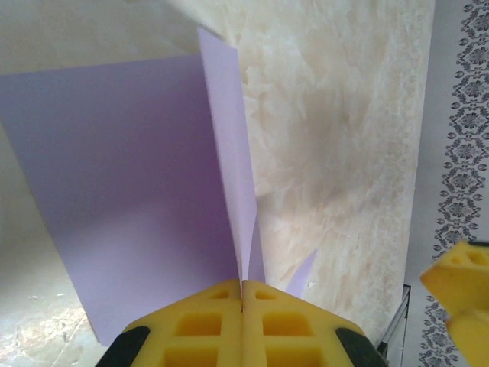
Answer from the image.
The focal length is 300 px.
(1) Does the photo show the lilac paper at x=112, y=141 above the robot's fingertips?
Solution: Yes
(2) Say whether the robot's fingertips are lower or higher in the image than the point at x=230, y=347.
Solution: Higher
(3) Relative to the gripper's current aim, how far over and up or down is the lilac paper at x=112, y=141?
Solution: Left 4.7cm / up 3.9cm
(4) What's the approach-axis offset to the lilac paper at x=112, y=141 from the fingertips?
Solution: 3.6cm
